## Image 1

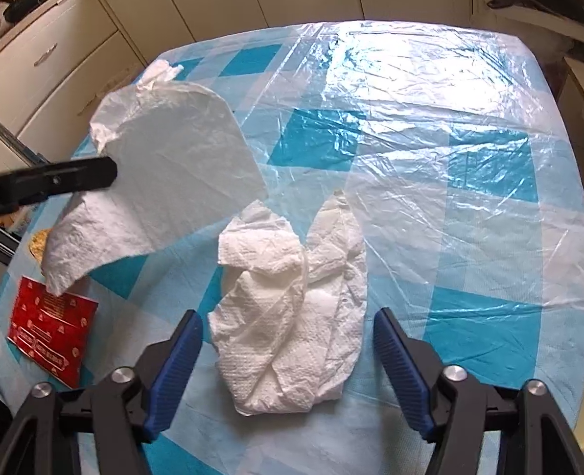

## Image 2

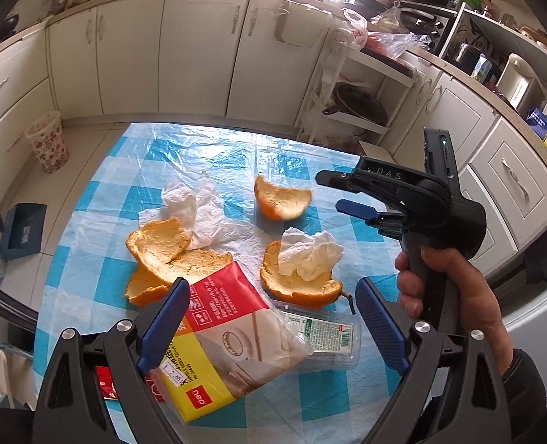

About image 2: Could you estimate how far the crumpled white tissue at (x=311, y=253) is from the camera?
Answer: Approximately 22.3 cm
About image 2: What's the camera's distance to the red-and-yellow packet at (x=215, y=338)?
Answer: Approximately 13.8 cm
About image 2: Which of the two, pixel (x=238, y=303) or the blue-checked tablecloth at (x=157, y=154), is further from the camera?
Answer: The blue-checked tablecloth at (x=157, y=154)
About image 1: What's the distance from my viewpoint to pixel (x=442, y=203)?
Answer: Approximately 13.9 cm
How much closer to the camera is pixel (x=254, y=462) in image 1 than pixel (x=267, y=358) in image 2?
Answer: 3.1 cm
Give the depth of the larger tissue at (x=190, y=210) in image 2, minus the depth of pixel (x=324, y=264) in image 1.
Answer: 11.7 cm
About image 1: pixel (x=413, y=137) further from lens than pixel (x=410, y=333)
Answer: Yes
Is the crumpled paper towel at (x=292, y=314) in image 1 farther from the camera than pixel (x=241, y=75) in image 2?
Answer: No
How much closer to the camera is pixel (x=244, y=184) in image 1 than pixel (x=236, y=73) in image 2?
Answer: 68.3 cm
